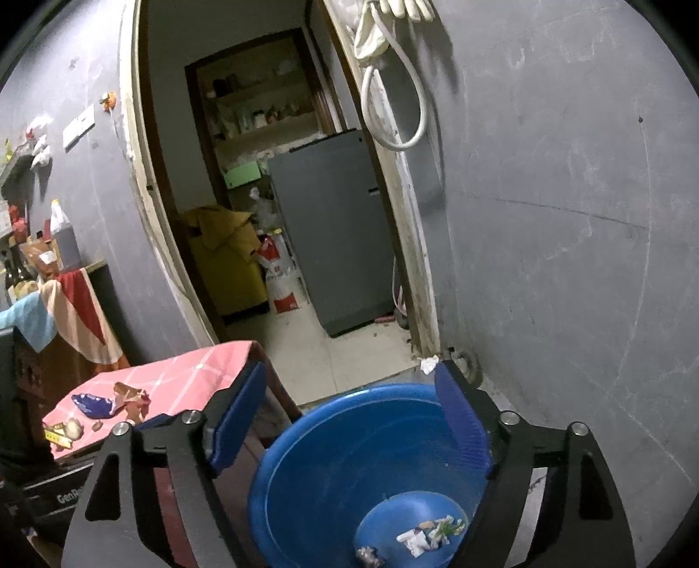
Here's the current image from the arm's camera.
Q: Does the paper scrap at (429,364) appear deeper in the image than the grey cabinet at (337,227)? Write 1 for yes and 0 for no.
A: 0
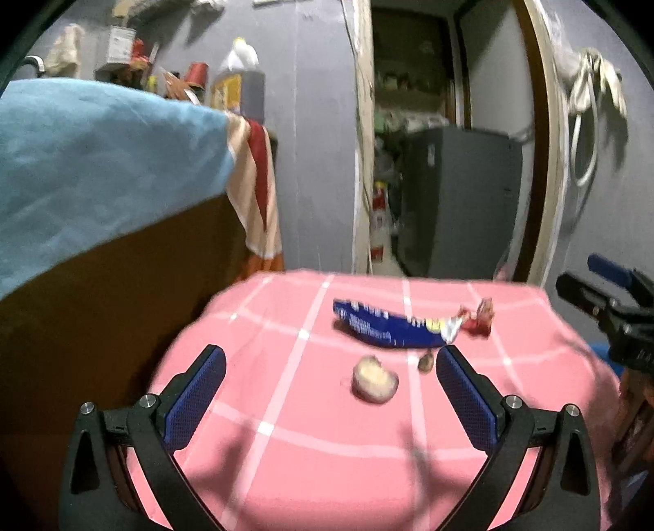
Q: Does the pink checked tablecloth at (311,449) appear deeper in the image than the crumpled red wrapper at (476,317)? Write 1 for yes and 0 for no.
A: 0
